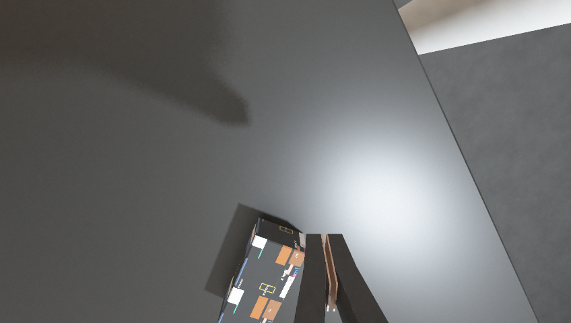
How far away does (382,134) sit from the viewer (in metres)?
0.19

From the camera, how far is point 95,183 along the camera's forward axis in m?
0.20

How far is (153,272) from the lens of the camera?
0.22m

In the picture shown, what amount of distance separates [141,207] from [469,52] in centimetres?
89.7

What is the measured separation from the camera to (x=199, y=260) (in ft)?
0.71

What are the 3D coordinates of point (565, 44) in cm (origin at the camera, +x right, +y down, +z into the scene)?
(78.0, -32.6, 75.3)

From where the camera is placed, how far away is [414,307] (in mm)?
235

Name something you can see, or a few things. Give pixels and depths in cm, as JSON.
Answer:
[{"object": "box", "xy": [263, 274], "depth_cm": 19.1}]

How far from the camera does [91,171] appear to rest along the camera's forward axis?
196 millimetres

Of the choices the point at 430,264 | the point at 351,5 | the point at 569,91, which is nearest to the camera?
the point at 351,5

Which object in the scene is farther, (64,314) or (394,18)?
(64,314)

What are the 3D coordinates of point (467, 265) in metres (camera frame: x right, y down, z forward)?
(0.151, 0.086, 0.224)

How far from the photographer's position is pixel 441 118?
0.19 meters

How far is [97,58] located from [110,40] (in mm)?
14

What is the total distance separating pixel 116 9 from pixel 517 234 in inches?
47.87

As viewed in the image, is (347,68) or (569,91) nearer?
(347,68)

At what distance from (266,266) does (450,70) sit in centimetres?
82.1

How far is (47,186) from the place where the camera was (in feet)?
0.65
